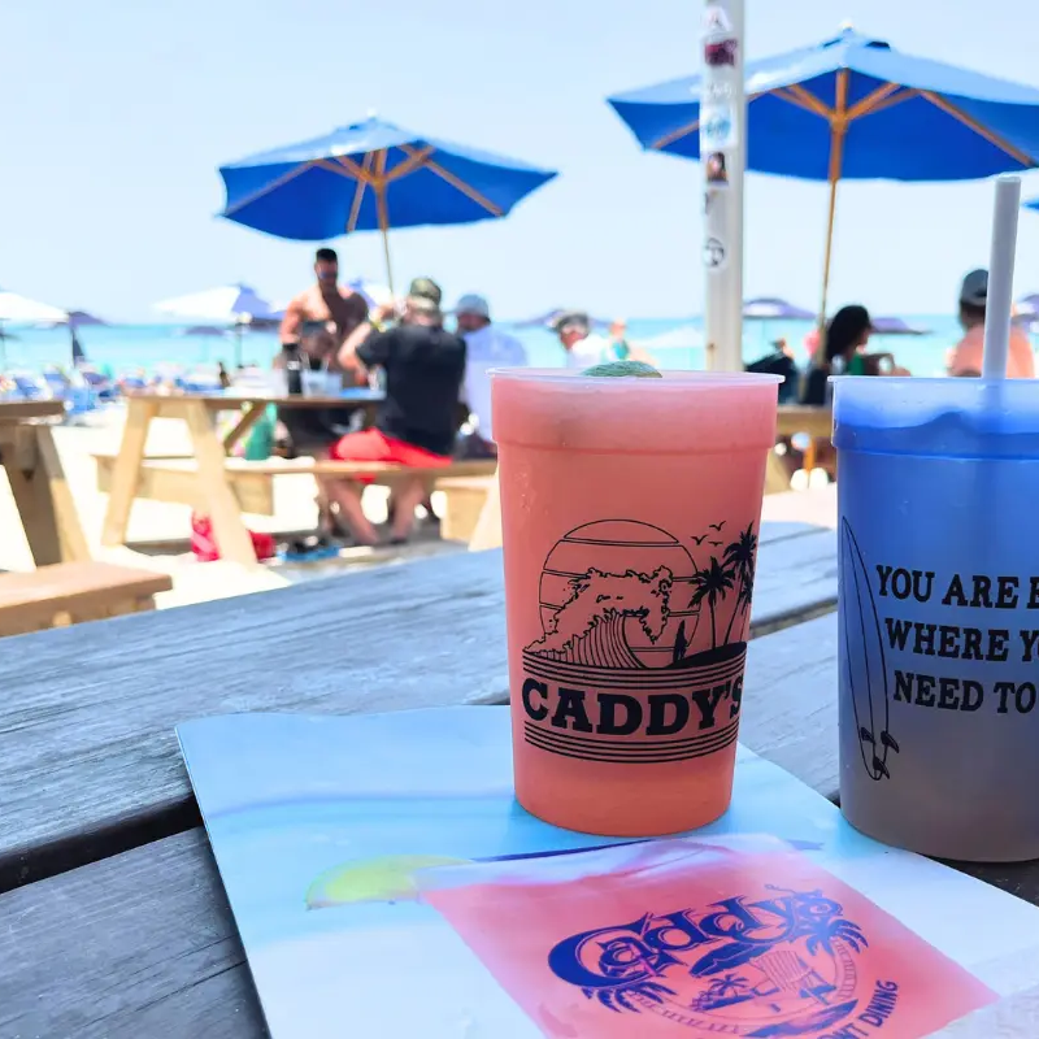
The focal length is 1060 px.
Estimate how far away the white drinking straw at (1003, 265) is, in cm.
48.6
